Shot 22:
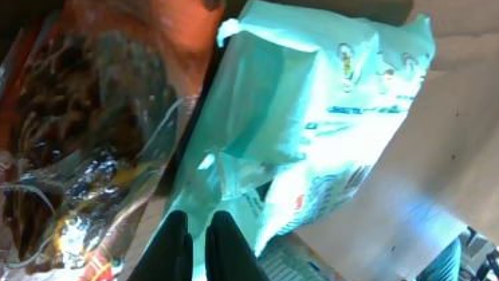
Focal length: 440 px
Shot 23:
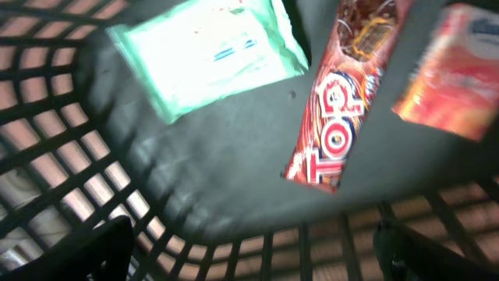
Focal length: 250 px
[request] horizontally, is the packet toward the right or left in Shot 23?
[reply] right
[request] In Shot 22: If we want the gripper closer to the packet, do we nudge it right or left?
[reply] left
